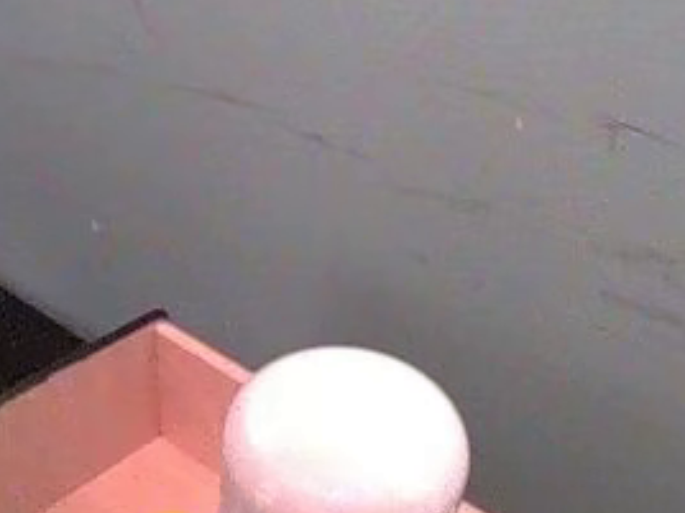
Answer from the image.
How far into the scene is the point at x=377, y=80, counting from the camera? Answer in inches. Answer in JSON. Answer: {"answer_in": 15}
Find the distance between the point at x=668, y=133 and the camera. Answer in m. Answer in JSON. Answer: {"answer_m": 0.31}
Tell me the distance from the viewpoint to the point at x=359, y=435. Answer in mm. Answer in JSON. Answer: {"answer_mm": 131}
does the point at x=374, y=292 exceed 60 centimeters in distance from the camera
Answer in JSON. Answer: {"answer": false}
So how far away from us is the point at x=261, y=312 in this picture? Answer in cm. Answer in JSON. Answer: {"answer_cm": 47}
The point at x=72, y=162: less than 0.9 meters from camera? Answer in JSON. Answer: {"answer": true}
